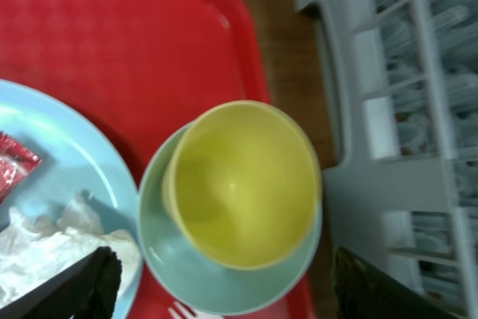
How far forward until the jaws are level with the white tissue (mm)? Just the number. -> 29
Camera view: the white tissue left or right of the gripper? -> left
